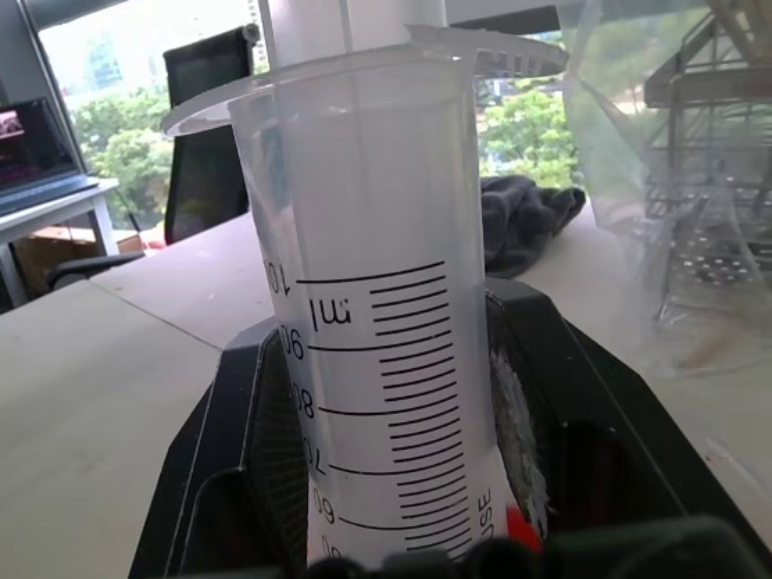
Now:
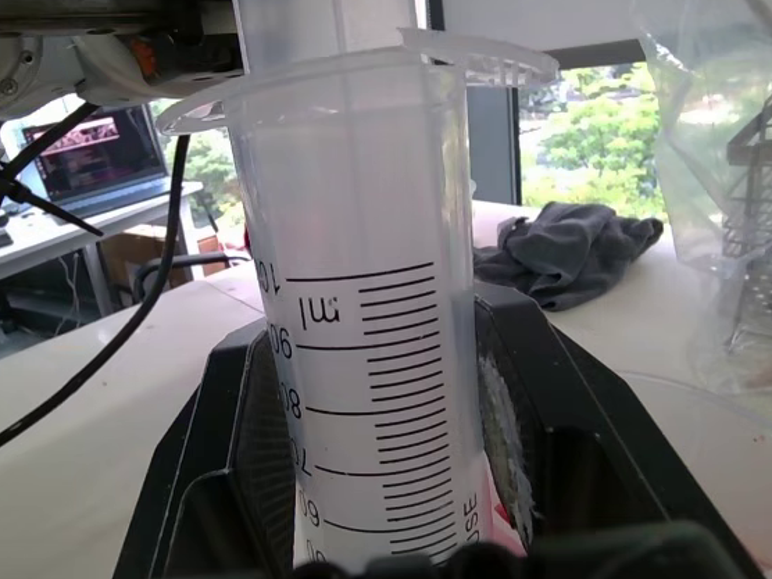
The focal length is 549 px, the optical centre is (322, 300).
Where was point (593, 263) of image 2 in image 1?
[512, 238]
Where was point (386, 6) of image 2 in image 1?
moved
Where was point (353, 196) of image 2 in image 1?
moved
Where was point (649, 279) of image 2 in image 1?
[570, 253]
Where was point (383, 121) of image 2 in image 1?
moved
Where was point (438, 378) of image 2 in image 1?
moved
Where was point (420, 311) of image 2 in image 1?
moved
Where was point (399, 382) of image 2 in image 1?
moved
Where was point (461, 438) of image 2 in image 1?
moved
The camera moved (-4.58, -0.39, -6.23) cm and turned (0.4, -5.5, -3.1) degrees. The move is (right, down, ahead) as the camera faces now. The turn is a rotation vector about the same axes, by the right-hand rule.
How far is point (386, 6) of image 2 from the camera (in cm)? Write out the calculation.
Match in image 1: it moved, so can't triangulate
Depth ≈ 7.5 cm
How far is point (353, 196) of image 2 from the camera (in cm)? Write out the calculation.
Match in image 1: it moved, so can't triangulate
Depth ≈ 7.4 cm
